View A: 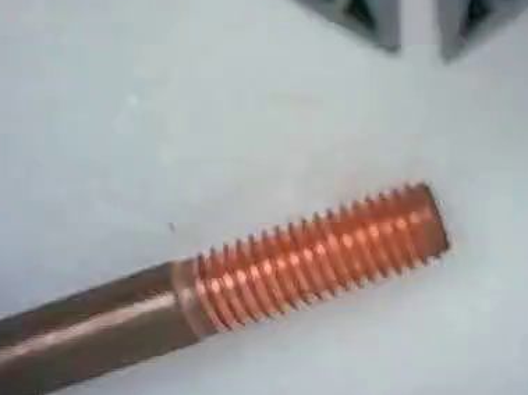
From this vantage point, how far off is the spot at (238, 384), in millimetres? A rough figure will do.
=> Approximately 161 mm
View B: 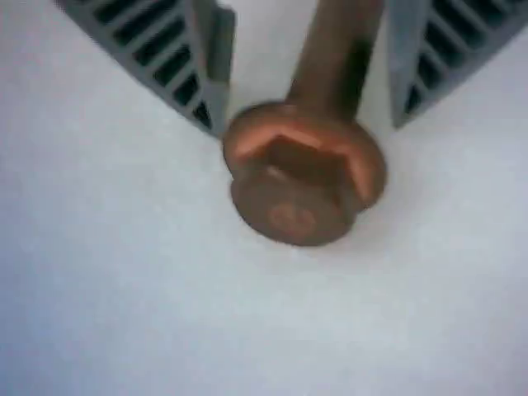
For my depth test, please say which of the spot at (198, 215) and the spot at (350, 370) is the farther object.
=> The spot at (350, 370)
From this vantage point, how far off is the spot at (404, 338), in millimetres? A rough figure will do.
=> Approximately 174 mm
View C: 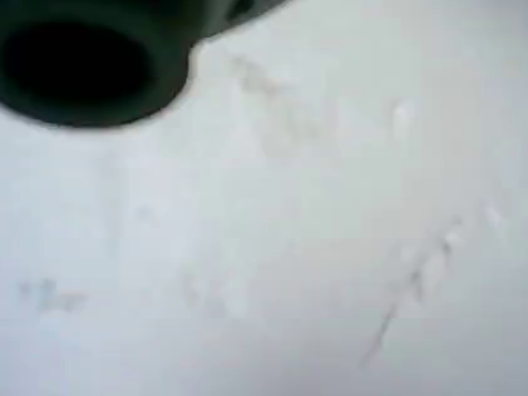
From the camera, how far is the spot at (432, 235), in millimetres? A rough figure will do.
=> Approximately 229 mm
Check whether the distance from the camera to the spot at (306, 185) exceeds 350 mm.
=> No
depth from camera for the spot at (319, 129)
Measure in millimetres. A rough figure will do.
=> Approximately 221 mm
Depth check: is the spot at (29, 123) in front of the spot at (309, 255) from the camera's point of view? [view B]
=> Yes
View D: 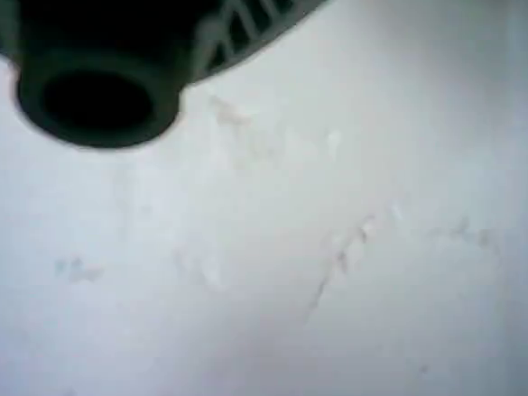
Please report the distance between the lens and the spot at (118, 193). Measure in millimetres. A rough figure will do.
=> Approximately 215 mm
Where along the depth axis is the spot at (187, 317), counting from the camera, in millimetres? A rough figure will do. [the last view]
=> Approximately 229 mm
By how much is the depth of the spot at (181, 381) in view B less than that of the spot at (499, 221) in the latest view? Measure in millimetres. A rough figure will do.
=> 58 mm
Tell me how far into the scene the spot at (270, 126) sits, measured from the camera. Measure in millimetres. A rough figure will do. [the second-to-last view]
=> Approximately 219 mm
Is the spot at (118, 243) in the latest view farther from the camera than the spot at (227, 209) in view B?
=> Yes
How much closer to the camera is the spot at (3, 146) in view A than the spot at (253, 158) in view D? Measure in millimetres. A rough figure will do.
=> 51 mm
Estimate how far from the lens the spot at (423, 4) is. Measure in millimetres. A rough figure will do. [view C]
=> Approximately 214 mm
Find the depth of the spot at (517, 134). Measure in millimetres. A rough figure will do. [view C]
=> Approximately 223 mm
